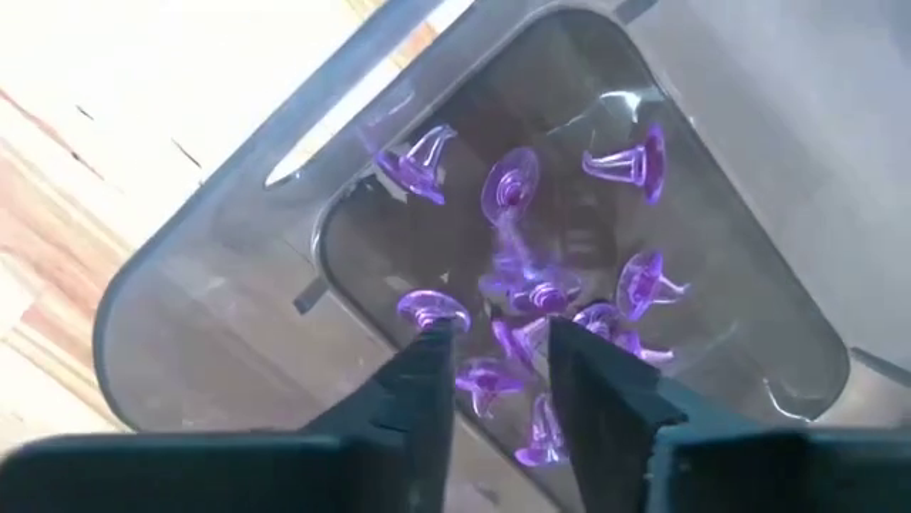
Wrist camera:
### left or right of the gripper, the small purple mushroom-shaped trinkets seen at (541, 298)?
right

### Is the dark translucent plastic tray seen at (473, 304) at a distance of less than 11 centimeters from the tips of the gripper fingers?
Yep

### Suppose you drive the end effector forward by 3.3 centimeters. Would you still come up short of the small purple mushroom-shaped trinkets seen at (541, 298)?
Yep

